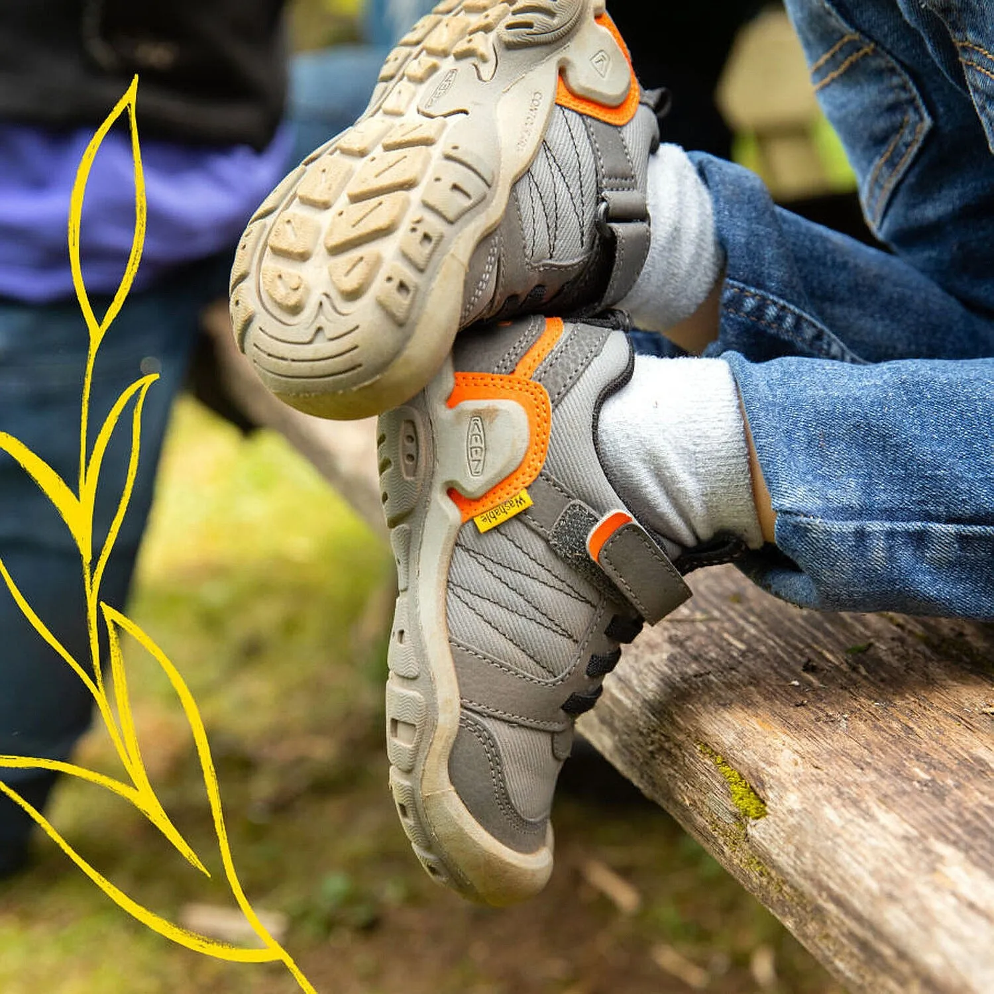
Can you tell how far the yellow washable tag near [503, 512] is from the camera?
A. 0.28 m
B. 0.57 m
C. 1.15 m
B
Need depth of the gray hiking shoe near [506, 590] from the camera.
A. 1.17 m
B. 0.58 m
B
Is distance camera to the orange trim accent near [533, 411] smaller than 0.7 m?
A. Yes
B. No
A
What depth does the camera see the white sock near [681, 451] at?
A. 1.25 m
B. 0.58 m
B
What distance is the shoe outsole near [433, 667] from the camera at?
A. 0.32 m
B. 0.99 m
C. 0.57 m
C
